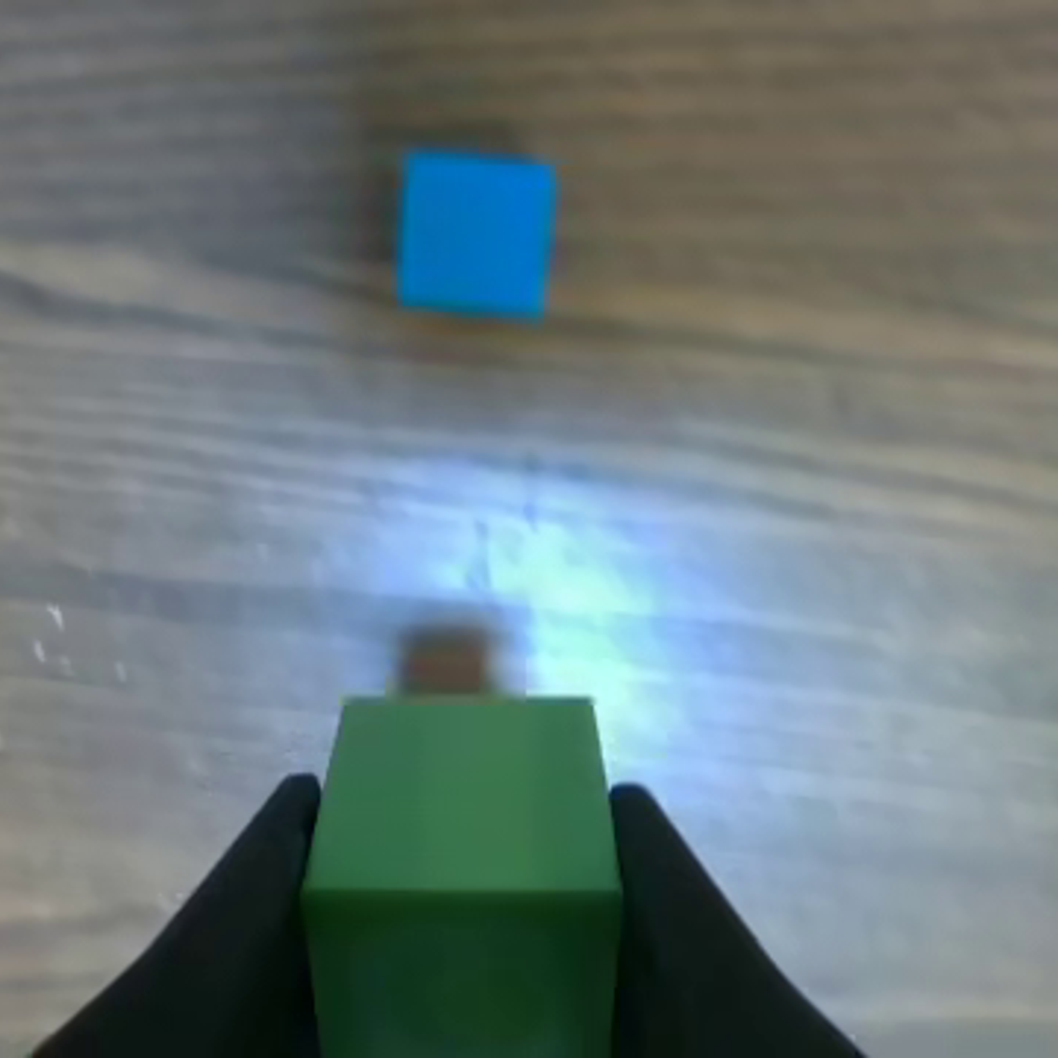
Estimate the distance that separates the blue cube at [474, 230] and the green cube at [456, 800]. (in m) 0.117
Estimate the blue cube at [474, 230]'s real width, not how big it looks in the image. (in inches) 1.1
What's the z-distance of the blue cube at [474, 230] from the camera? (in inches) 6.8
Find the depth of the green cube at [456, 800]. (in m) 0.086
